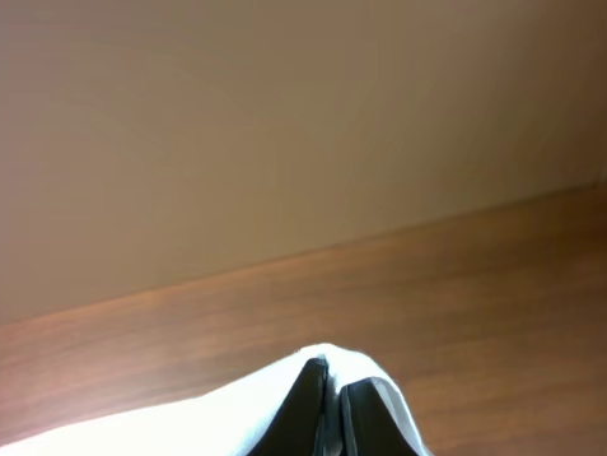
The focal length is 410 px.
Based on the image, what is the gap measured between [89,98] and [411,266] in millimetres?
545

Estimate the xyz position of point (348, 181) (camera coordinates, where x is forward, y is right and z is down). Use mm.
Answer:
(661, 73, -75)

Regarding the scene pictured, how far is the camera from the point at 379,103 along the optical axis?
55.3 centimetres

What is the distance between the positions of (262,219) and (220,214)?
0.070 metres

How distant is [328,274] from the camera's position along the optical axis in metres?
0.761

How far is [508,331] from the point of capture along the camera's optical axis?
0.602 m

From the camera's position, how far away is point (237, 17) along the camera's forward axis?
451 millimetres

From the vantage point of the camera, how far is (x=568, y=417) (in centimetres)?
50.9

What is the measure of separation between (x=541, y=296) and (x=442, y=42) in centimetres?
41.2

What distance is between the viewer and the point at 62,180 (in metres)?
0.613

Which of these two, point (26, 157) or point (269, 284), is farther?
point (269, 284)

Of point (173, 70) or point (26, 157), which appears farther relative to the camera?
point (26, 157)

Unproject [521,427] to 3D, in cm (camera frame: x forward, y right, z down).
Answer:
(51.7, 28.4, 26.0)

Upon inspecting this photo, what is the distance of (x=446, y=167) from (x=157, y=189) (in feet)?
1.491

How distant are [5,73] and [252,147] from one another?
29.1 cm

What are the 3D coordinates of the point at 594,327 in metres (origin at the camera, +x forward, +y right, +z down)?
(0.569, 0.424, 0.145)

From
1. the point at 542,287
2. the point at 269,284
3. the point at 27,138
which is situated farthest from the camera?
the point at 269,284

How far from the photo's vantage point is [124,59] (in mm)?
480

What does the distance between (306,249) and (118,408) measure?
1.356 ft

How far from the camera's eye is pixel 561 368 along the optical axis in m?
0.547

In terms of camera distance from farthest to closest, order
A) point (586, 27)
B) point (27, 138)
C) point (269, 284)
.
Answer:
point (269, 284) > point (27, 138) > point (586, 27)

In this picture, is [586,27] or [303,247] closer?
[586,27]

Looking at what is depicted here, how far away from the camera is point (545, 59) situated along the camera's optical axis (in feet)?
1.690
